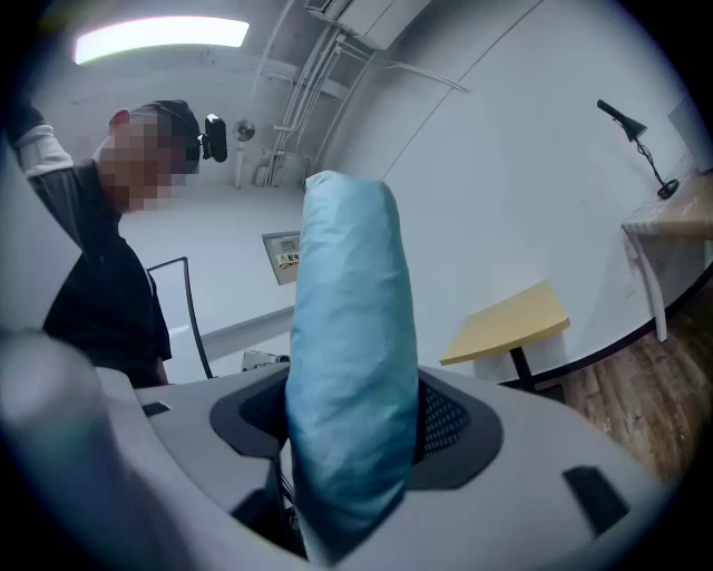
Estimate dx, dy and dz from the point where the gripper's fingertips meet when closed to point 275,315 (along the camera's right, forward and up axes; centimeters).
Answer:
(-64.1, 114.6, -19.7)

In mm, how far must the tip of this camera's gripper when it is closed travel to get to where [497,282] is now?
1301

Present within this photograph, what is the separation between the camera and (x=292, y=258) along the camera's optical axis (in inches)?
60.44

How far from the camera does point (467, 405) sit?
5.7 centimetres

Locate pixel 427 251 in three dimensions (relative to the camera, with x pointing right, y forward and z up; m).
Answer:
(0.578, 1.317, 0.265)

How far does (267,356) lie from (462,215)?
4.406 ft

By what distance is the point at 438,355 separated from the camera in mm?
1445

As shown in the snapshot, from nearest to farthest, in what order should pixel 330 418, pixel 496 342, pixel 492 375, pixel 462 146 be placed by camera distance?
pixel 330 418 → pixel 496 342 → pixel 462 146 → pixel 492 375

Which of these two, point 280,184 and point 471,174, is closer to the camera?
point 471,174

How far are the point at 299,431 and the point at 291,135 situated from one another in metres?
2.29

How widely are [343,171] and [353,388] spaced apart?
216.4 cm

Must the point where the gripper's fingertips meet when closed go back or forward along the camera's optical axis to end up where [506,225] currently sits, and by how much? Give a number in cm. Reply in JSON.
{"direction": "forward", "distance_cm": 73.5}

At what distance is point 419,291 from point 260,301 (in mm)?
1329

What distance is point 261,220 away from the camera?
151.3 centimetres

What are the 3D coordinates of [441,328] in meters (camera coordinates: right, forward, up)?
(0.746, 1.370, -0.396)

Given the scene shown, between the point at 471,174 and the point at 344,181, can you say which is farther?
the point at 471,174

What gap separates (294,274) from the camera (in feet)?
4.81

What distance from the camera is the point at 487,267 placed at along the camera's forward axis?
39.34 inches

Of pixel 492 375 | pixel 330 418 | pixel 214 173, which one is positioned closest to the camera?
pixel 330 418

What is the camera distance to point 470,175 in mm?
911

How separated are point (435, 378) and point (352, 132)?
2.23 meters

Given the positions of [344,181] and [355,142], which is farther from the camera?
[355,142]

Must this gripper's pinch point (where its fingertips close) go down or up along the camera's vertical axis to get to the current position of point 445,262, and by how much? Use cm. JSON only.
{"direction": "up", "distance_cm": 21.8}

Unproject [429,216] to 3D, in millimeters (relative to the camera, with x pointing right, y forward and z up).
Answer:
(575, 1229, 531)

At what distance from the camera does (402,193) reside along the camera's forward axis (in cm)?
133.7

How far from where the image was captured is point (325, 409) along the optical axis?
66mm

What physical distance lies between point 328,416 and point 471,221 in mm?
1338
